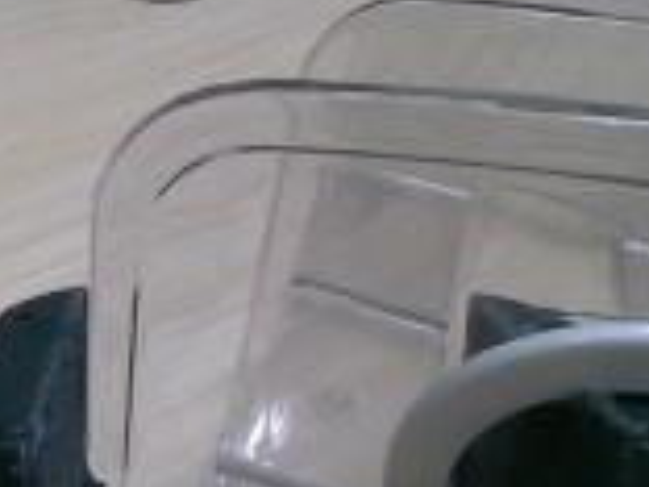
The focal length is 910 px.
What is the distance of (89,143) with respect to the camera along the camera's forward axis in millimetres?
337

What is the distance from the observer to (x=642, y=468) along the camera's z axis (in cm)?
7.2

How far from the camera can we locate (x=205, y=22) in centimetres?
44.3

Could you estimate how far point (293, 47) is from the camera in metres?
0.43

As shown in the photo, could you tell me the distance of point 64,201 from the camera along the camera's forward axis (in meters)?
0.30

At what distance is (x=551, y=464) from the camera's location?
84mm

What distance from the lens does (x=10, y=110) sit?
0.35 metres

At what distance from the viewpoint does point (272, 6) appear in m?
0.47
